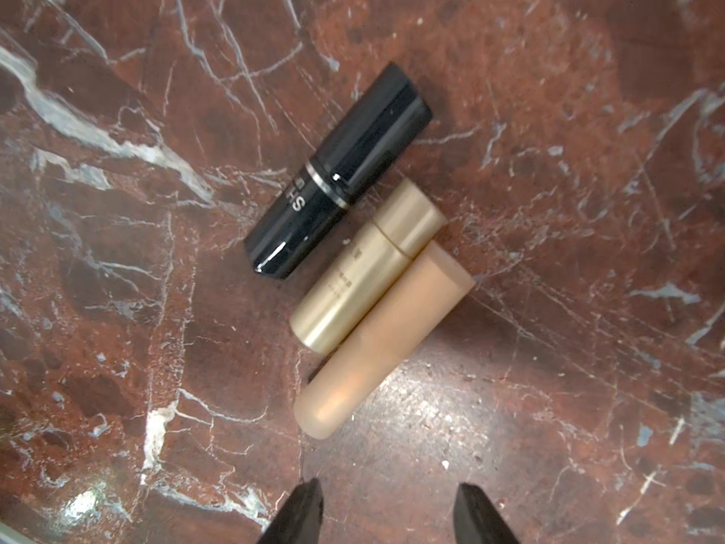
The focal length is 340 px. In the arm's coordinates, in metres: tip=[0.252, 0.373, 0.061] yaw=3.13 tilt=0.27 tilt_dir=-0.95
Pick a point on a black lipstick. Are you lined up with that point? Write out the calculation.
Black lipstick: at (340, 170)
Where the gripper would land: (407, 401)
Gap right in the image ≈ -0.020 m
Gap up in the image ≈ 0.084 m
Image right, in the arm's axes = (cos(yaw), sin(yaw)) = (cos(3.13), sin(3.13)) = (-1.000, 0.012)
Image up, in the arm's axes = (-sin(yaw), cos(yaw)) = (-0.012, -1.000)
Move = gap right · image right + gap up · image up = -0.020 · (-1.000, 0.012) + 0.084 · (-0.012, -1.000) = (0.019, -0.084) m
Target = tip + move = (0.252, 0.373) + (0.019, -0.084) = (0.271, 0.289) m
Distance to move = √(0.019² + (-0.084)²) = 0.086 m
Lined up (within 0.02 m)? 0.086 ≥ 0.02, so no
